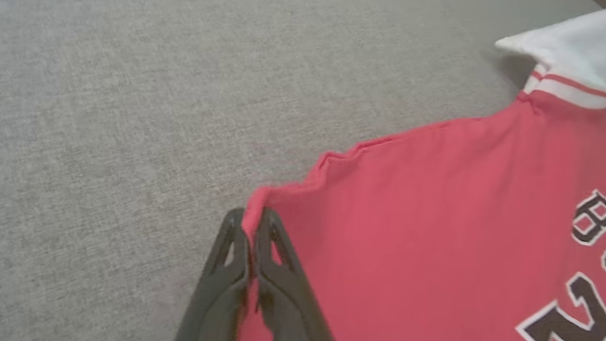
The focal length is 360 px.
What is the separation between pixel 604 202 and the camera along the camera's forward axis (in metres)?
0.261

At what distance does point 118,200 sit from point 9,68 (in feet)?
0.258

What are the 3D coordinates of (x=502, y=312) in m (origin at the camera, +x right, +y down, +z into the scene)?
(0.095, 0.068, 0.181)

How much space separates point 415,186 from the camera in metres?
0.193

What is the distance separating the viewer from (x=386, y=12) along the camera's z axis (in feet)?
0.886

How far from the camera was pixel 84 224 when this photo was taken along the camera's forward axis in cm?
12.2

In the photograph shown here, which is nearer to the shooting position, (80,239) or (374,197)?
(80,239)

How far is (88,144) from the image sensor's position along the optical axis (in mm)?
137

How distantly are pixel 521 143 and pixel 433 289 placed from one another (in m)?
0.127

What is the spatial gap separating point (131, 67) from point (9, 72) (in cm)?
5.1

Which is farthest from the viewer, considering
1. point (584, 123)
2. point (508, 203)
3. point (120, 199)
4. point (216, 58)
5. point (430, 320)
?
point (584, 123)

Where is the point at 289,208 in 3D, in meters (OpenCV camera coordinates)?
(-0.006, 0.016, 0.149)

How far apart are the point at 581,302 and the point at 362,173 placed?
143mm

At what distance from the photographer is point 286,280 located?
7.7 centimetres

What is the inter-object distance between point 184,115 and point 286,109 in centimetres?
5.2

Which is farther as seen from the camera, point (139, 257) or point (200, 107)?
point (200, 107)

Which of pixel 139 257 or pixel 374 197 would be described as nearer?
pixel 139 257

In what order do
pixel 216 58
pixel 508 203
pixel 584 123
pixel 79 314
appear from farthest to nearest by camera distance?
pixel 584 123, pixel 508 203, pixel 216 58, pixel 79 314

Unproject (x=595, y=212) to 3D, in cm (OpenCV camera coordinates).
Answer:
(18.7, 2.7, 25.1)

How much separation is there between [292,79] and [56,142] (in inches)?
4.73

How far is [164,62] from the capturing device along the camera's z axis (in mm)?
172

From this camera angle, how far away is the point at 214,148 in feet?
0.522

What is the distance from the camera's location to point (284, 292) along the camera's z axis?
74 millimetres
